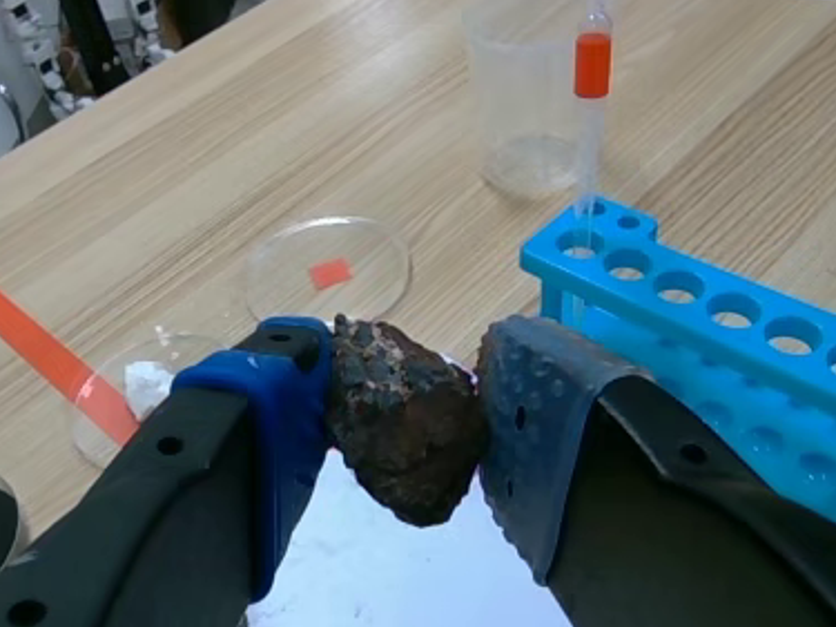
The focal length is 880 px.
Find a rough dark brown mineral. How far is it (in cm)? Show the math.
Pixel: (402, 422)
Endpoints: (332, 382), (474, 470)
Size in pixels = √((474 - 332)² + (470 - 382)²) = 167 px
True size ≈ 2.8 cm
Distance from the camera = focal length · true size / size in pixels = 880 · 2.8 / 167 = 14.8 cm
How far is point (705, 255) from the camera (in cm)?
44.6
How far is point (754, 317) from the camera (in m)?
0.321
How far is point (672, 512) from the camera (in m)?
0.097
